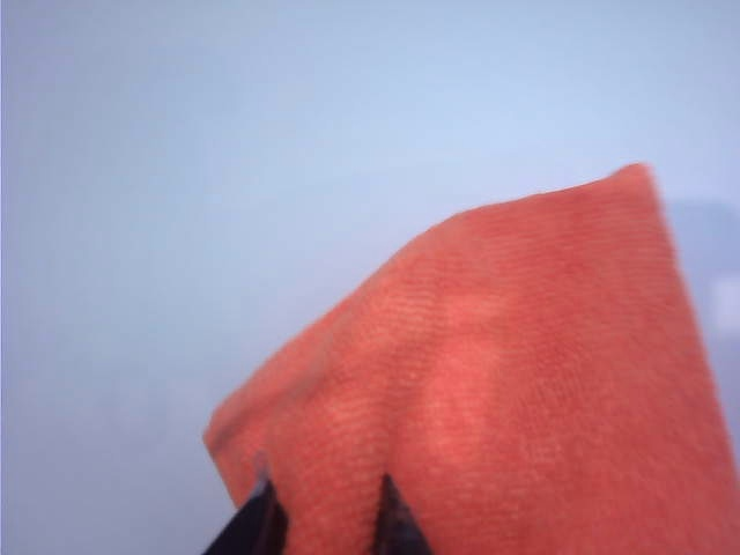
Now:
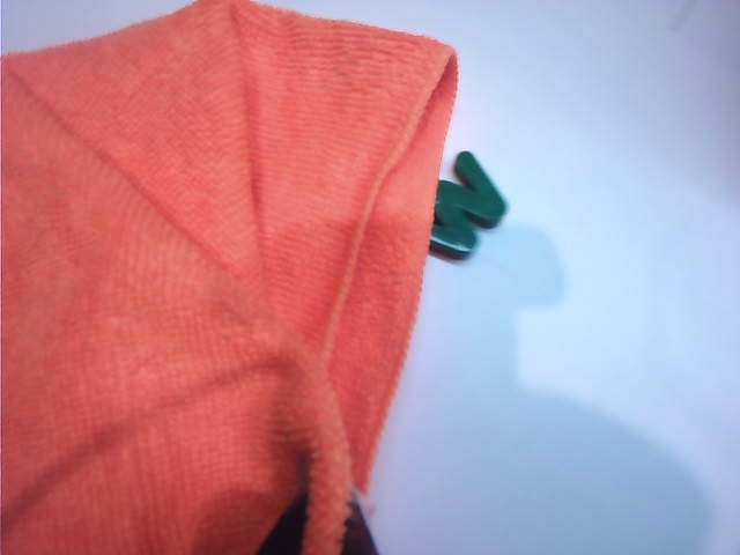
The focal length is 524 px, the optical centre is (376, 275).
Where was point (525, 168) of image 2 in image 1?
out of view
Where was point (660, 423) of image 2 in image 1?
out of view
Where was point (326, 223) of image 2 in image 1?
out of view
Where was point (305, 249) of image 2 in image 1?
out of view
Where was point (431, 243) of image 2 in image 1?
out of view
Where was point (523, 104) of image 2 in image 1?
out of view
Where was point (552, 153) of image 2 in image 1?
out of view
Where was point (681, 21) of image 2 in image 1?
out of view
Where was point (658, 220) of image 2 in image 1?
out of view
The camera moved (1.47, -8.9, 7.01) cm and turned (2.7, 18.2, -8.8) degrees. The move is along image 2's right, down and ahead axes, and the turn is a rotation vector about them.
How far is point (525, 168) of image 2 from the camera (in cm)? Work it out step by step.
In image 1: out of view, so can't triangulate
Depth ~ 16.6 cm
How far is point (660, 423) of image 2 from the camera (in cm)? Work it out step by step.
In image 1: out of view, so can't triangulate
Depth ~ 14.6 cm
